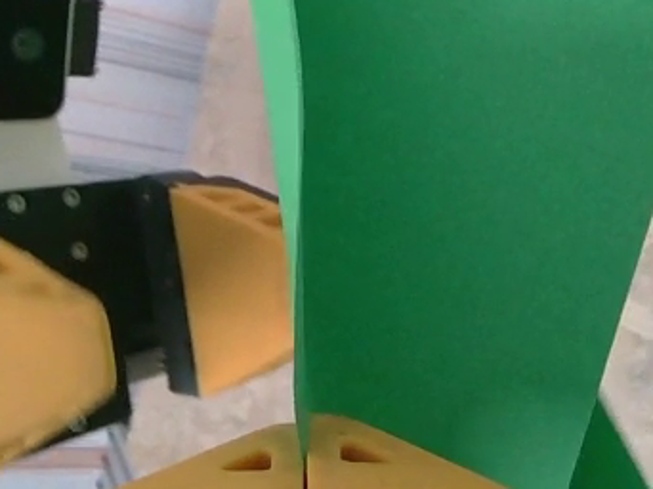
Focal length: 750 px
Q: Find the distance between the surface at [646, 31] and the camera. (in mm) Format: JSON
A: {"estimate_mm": 97}
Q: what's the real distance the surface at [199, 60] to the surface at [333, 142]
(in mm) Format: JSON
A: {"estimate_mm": 634}
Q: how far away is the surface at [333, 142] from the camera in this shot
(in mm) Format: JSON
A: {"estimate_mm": 100}
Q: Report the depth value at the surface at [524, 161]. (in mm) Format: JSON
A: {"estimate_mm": 103}
